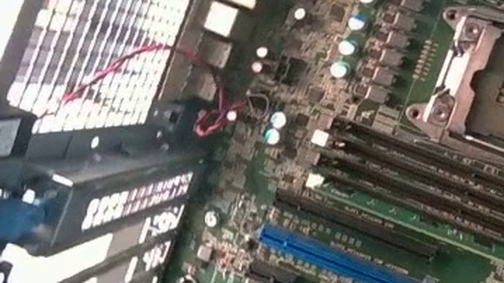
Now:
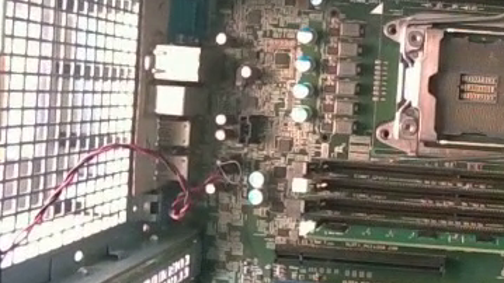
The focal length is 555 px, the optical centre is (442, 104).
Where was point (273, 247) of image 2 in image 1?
[274, 189]
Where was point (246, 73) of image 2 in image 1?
[299, 15]
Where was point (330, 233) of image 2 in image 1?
[336, 192]
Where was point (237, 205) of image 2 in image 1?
[252, 139]
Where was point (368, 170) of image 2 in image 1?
[388, 143]
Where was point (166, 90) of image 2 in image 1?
[220, 8]
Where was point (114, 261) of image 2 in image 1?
[125, 157]
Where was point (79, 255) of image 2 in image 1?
[95, 142]
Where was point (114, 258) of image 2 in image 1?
[125, 155]
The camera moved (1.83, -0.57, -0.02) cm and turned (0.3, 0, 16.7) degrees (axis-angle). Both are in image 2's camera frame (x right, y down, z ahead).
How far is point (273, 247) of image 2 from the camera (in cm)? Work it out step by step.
In image 1: (274, 189)
Lens distortion: small
With the camera's turn undone = (274, 189) rotated by (-0.3, 0, -16.7) degrees = (306, 237)
Shift in x = 306 - 273 = 33 px
Pixels from centre = 306 - 442 = -136 px
Depth = (focal length * move right - pixels from centre * move ahead) / shift = (555 * 1.83 - (-136) * (-0.02)) / 33 = (1015.65 - 2.72) / 33 = 1012.93 / 33 = 30.7 cm
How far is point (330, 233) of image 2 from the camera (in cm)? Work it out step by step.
In image 1: (336, 192)
Lens distortion: small
With the camera's turn undone = (336, 192) rotated by (-0.3, 0, -16.7) degrees = (366, 222)
Shift in x = 366 - 330 = 36 px
Pixels from centre = 366 - 442 = -76 px
Depth = (focal length * move right - pixels from centre * move ahead) / shift = (555 * 1.83 - (-76) * (-0.02)) / 36 = (1015.65 - 1.52) / 36 = 1014.13 / 36 = 28.2 cm
